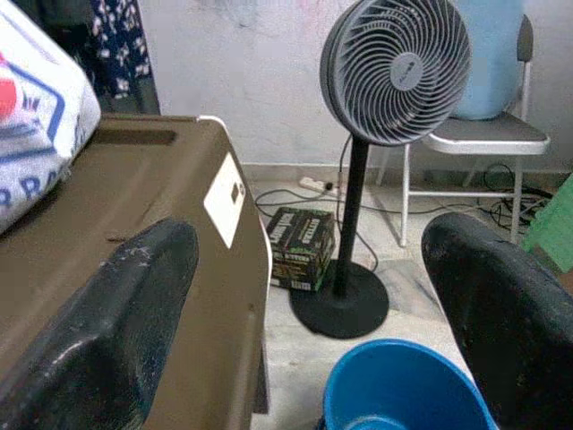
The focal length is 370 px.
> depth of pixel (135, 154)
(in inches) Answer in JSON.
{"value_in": 13.1}
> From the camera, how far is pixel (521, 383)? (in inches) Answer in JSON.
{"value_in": 2.5}
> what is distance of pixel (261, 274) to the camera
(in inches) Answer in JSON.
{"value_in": 15.9}
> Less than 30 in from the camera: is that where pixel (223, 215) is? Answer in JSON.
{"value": true}
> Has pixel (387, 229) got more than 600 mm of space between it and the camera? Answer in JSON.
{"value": true}
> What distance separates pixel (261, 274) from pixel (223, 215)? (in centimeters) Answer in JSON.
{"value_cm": 10.9}
